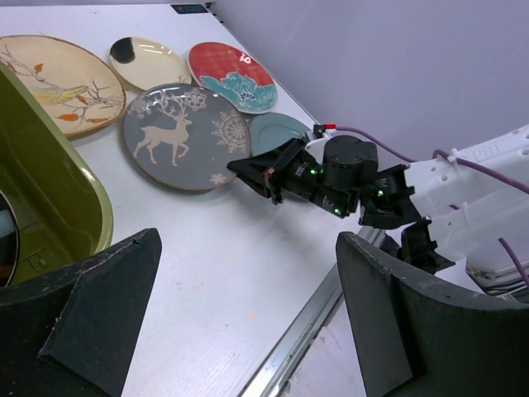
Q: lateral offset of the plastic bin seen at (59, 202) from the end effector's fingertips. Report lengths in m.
0.205 m left.
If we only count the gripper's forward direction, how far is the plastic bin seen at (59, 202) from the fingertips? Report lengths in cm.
13.1 cm.
